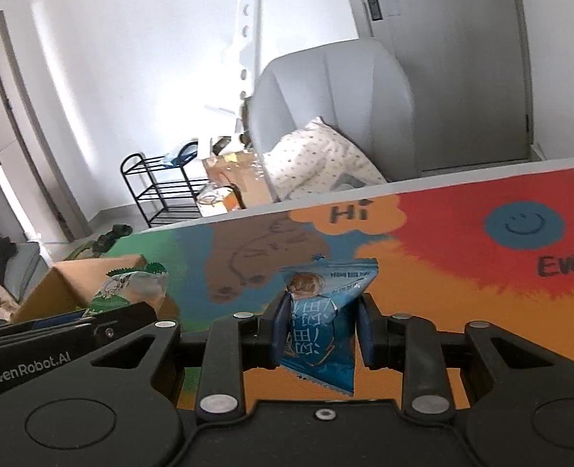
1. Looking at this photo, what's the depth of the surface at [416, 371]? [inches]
2.7 in
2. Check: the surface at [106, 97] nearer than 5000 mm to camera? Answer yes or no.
Yes
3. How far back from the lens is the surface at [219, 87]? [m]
1.957 m
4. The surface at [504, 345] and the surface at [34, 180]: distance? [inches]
127.4 in
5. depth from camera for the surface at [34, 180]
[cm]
244.3 cm
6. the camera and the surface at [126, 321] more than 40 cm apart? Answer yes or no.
No
